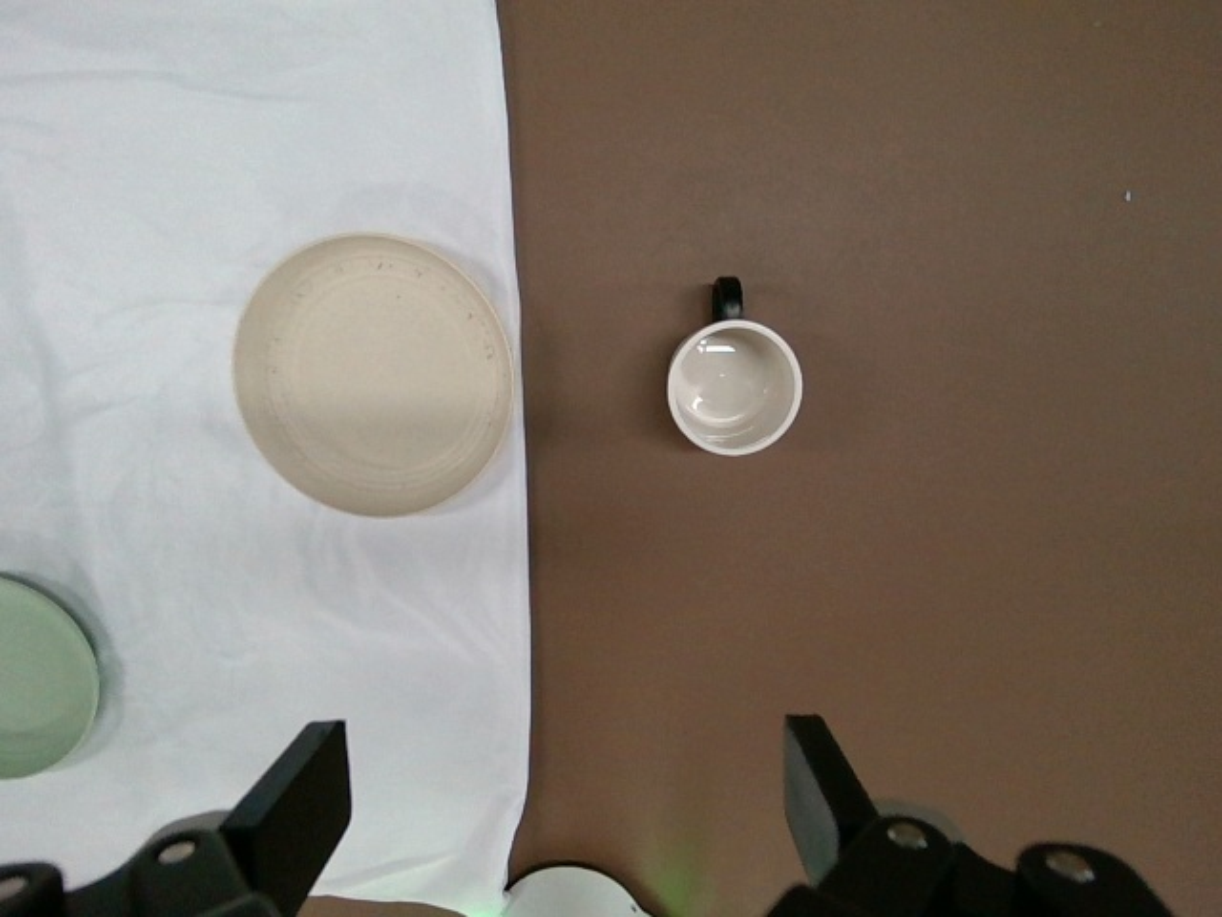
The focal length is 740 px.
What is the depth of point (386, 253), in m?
0.584
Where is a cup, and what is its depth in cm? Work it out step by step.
Location: (736, 373)
Opposite edges: (701, 445), (767, 329)
Apparent span = √((767 - 701)² + (445 - 329)²) = 133 px
Real span ≈ 10.2 cm
Distance = focal length × real span / apparent span = 740 × 10.2 / 133 = 56.8 cm
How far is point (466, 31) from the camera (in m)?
0.553
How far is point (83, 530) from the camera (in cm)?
64.8
